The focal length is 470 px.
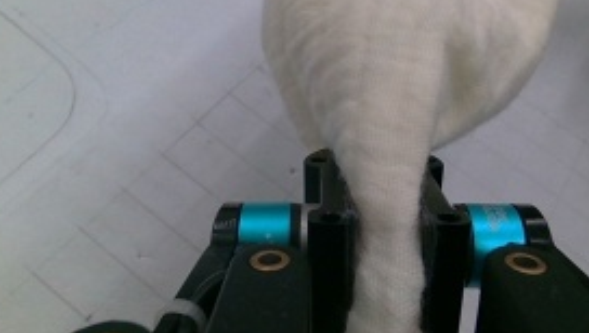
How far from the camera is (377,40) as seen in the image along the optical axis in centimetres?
9.6

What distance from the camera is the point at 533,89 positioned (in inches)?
9.24

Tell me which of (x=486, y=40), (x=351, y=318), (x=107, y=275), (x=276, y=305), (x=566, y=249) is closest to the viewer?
(x=276, y=305)

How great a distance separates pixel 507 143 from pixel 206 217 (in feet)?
0.47

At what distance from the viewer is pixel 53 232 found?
0.542 feet

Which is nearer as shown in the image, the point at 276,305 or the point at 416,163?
the point at 276,305

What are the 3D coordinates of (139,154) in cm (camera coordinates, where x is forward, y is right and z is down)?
(18.3, -5.9, -0.5)

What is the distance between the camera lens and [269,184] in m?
0.19

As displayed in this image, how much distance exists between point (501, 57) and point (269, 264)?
8.1cm

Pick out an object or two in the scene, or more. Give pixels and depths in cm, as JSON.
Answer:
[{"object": "cream cloth bag", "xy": [416, 46], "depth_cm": 9.5}]

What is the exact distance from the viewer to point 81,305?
0.16 metres

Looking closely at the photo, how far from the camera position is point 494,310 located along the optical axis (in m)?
0.07

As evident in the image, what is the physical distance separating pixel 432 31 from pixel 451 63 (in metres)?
0.01

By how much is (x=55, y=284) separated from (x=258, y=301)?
0.12 m

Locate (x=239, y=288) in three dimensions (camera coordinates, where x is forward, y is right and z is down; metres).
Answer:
(0.066, -0.008, 0.017)

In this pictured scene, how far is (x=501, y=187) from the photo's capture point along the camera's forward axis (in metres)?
0.20

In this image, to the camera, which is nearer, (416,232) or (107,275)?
(416,232)

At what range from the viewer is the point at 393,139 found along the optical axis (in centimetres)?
9.2
